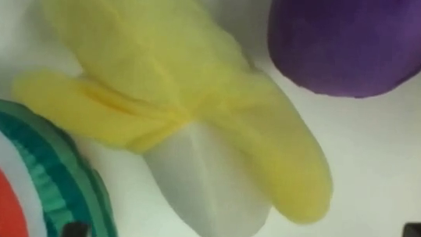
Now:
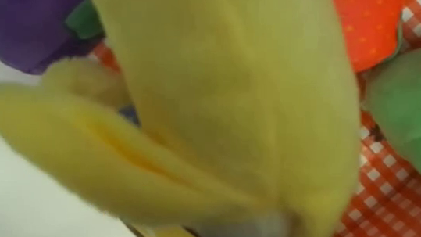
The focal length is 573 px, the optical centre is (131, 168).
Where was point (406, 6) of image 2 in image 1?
out of view
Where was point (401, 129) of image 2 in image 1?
out of view
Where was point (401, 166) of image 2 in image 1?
out of view
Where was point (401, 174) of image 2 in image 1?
out of view
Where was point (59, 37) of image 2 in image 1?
out of view
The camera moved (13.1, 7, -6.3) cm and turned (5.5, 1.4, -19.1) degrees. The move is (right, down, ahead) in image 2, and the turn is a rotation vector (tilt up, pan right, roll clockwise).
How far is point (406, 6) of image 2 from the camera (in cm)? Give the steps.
Same point in image 1: out of view, so can't triangulate
Estimated depth: about 28.5 cm
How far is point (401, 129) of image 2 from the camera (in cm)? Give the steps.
Same point in image 1: out of view, so can't triangulate
Estimated depth: about 25.7 cm
